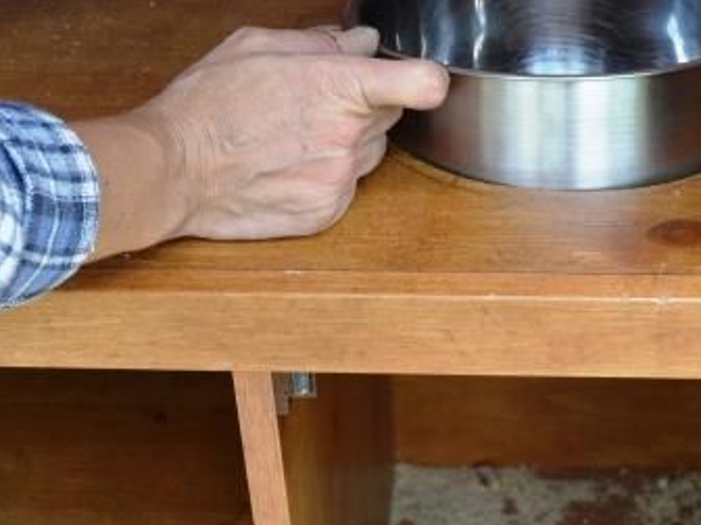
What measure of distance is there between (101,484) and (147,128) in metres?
0.43

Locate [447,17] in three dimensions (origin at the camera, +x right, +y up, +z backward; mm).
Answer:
(62, 158, -1014)

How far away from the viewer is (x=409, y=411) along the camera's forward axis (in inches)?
56.0

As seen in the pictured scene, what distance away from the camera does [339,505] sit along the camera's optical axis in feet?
3.58

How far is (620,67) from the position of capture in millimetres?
1030

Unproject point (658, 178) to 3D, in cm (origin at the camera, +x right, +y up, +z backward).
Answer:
(16, 4, -82)

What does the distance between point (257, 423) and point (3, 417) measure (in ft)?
1.42

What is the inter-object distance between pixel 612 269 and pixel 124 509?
48 cm

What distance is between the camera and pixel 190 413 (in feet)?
3.88

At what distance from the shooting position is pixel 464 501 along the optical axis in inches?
55.3

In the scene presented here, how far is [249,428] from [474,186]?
0.17 metres

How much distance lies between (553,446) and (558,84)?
69 centimetres

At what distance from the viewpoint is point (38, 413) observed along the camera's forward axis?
1.20 metres

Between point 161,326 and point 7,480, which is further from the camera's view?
point 7,480

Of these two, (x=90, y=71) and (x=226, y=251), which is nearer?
(x=226, y=251)

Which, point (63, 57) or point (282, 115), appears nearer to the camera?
point (282, 115)

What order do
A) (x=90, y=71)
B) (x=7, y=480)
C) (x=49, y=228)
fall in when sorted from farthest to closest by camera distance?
1. (x=7, y=480)
2. (x=90, y=71)
3. (x=49, y=228)

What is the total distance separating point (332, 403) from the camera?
3.53 feet

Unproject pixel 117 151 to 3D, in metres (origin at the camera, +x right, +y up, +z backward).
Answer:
(-0.11, 0.05, -0.74)

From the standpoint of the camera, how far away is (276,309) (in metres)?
0.76

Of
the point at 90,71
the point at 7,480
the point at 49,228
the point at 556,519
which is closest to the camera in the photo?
the point at 49,228

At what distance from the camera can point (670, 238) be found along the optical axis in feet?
2.52

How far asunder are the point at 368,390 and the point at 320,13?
0.37 metres
